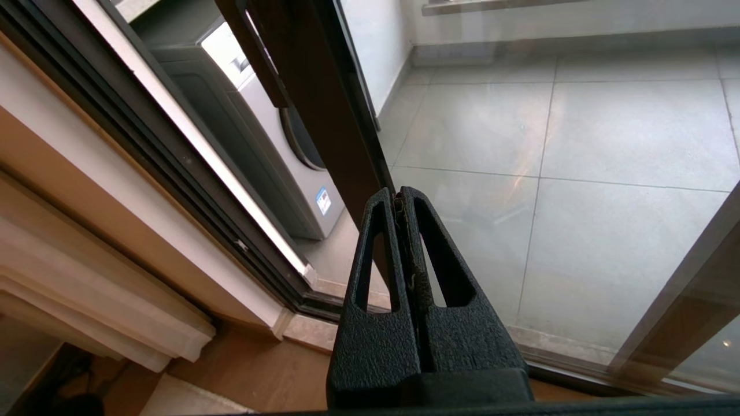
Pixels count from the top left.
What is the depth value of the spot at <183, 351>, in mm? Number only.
1230
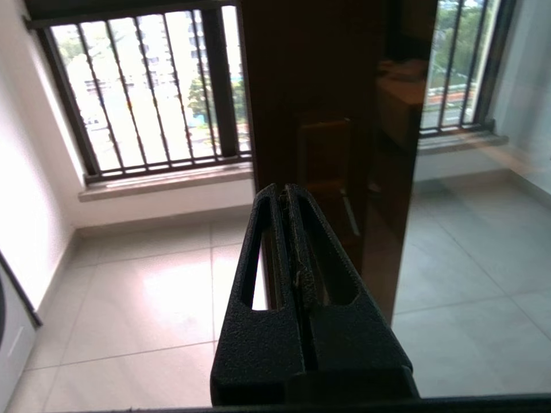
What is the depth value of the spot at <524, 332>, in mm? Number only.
1343
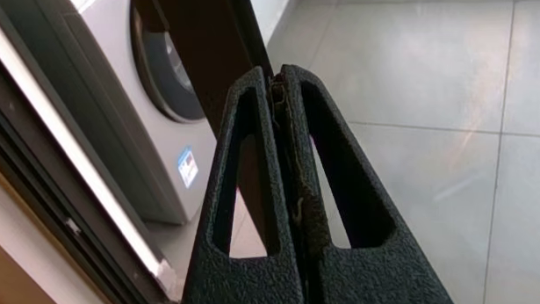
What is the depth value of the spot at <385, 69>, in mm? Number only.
1744
